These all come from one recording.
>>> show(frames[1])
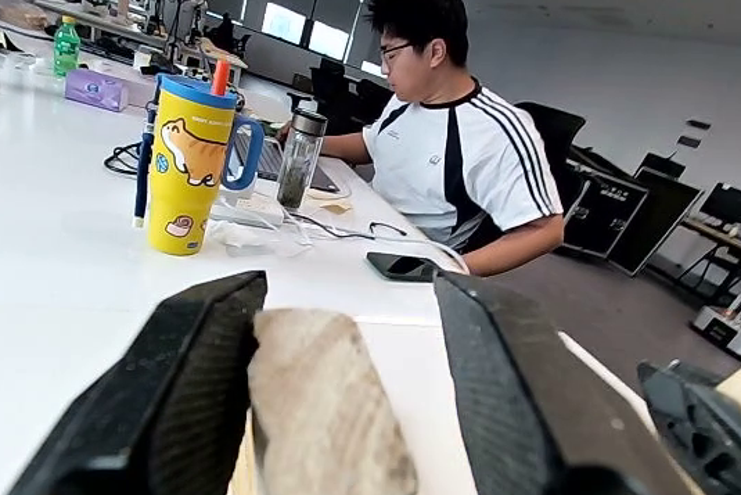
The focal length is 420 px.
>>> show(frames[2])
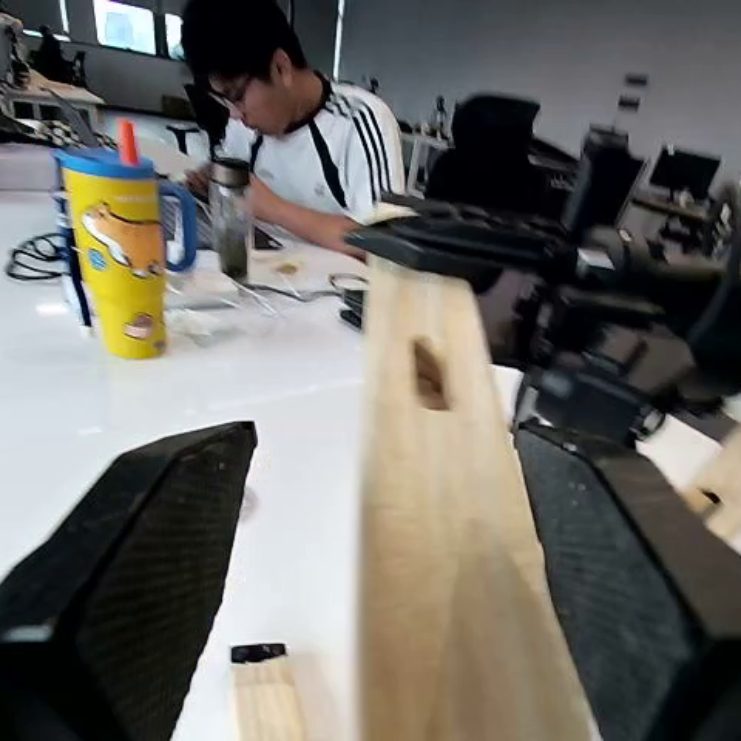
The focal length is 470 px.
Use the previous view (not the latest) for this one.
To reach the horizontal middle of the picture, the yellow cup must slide right.
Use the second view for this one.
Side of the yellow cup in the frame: left.
